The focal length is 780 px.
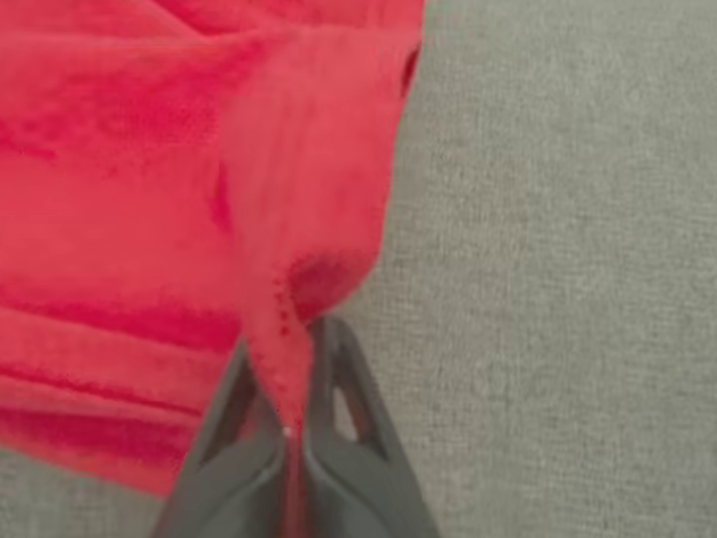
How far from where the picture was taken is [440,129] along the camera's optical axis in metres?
0.236

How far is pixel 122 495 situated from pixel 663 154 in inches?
7.33

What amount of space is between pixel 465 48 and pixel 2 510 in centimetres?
19.6

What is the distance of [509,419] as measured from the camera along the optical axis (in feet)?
0.604

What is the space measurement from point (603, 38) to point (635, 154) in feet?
0.189

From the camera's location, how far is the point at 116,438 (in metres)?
0.156

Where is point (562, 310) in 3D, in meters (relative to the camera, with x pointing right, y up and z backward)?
(0.053, -0.011, -0.204)

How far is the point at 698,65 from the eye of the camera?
0.912 feet

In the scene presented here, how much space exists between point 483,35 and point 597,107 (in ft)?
0.150

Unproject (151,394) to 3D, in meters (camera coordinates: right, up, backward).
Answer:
(-0.041, -0.025, -0.151)

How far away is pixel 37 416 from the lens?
157 mm

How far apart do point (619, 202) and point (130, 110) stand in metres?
0.138

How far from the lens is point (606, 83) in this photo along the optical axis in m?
0.263

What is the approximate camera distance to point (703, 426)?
19.1 centimetres

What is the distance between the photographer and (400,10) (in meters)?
0.228

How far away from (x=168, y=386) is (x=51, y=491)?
0.038 metres

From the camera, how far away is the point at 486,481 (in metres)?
0.175

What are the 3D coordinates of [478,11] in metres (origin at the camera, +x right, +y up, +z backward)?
(0.042, 0.089, -0.278)
